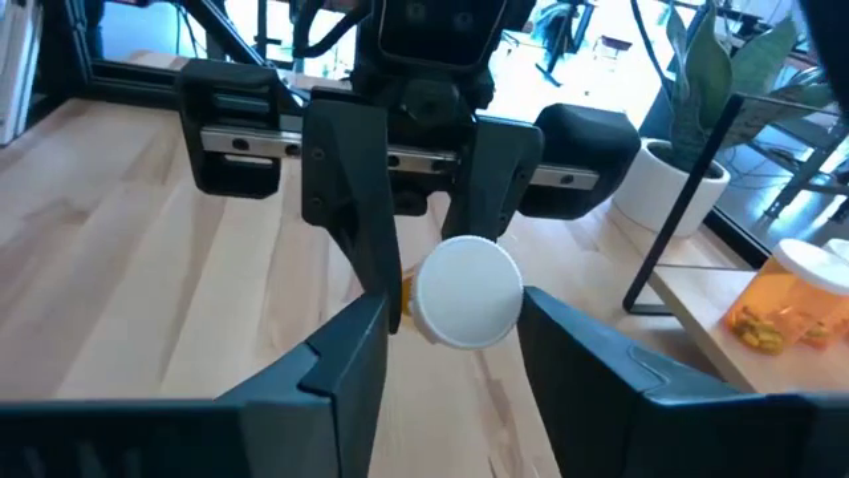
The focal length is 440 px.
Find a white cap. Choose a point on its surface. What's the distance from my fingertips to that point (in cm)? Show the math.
Where the fingertips would meet: pixel (465, 316), depth ≈ 10.9 cm
White cap: pixel (463, 288), depth ≈ 9.9 cm
Ahead = object depth - fingertip depth = 9.9 - 10.9 = -1.0 cm
Right of the fingertips ≈ -0.1 cm
Down from the fingertips ≈ -0.8 cm
Distance = sqrt(ahead^2 + right^2 + down^2) = sqrt((-1.0)^2 + (-0.1)^2 + (-0.8)^2) = 1.3 cm
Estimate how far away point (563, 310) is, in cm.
9.0
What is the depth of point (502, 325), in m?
0.100
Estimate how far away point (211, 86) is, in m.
0.156
